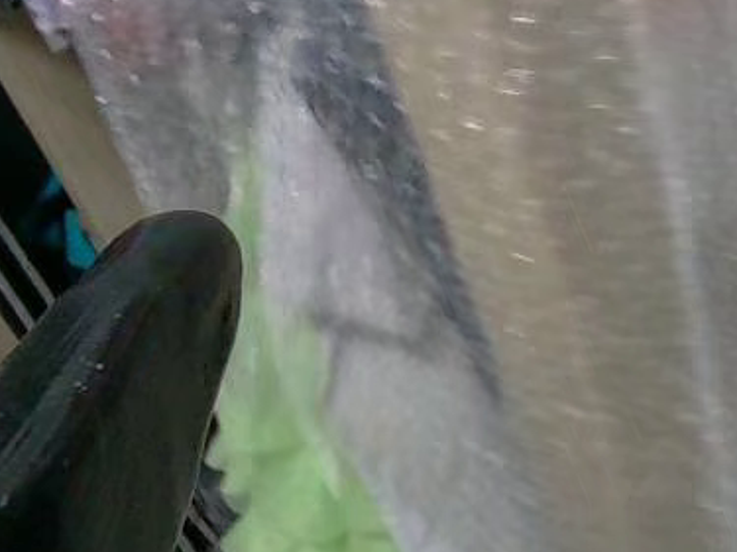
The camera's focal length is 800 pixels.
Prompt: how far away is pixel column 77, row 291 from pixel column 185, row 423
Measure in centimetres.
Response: Straight line: 1.8 cm.

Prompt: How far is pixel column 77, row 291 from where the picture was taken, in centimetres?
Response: Maybe 7.9 cm.

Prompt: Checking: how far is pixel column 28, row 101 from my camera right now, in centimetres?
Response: It's about 94.7 cm away.

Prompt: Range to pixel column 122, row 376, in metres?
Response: Its depth is about 0.071 m.

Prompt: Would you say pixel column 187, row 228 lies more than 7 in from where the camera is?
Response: No

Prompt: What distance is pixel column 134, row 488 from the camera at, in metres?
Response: It's about 0.075 m away.

